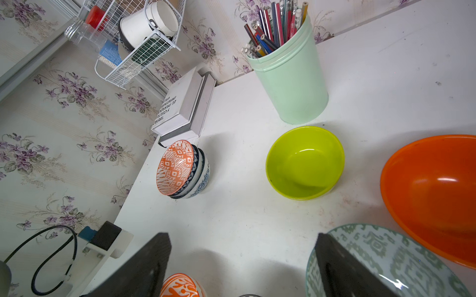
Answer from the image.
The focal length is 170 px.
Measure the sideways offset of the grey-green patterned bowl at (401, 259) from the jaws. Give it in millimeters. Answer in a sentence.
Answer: To line the gripper up with the grey-green patterned bowl at (401, 259), it needs to move 149 mm to the right.
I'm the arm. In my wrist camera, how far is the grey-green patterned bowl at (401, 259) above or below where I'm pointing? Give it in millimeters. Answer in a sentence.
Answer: Relative to where the jaws point in the wrist view, the grey-green patterned bowl at (401, 259) is 67 mm down.
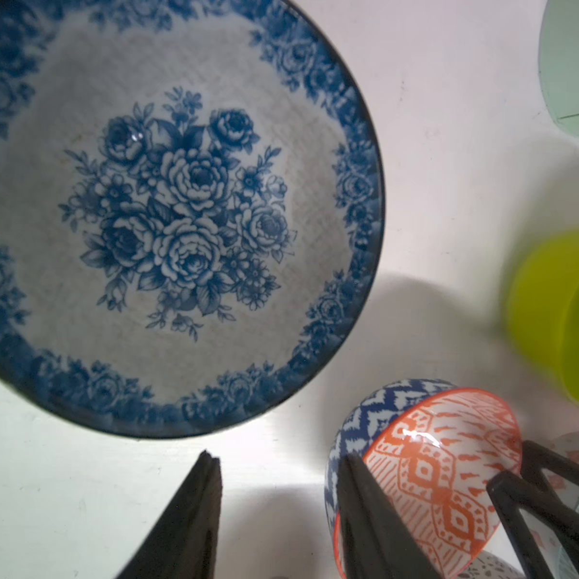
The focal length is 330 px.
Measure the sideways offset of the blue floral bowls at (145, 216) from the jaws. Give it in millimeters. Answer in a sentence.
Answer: To line the gripper up with the blue floral bowls, it needs to move 49 mm to the left.
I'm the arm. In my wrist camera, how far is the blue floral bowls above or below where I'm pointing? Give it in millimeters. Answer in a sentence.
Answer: Relative to where the jaws point in the wrist view, the blue floral bowls are 56 mm up.
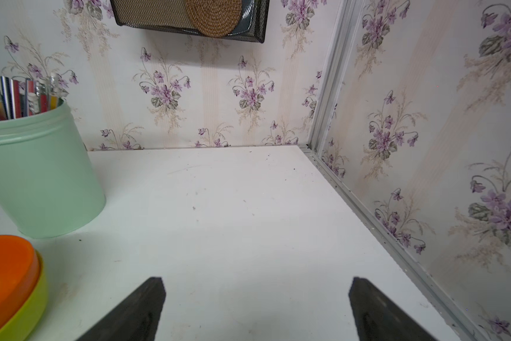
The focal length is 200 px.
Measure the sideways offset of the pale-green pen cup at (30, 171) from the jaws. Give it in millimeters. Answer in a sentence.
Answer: To line the gripper up with the pale-green pen cup at (30, 171), it needs to move 260 mm to the left.
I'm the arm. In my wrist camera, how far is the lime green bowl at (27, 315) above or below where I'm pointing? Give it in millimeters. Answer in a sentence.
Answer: Relative to where the jaws point in the wrist view, the lime green bowl at (27, 315) is 81 mm down.
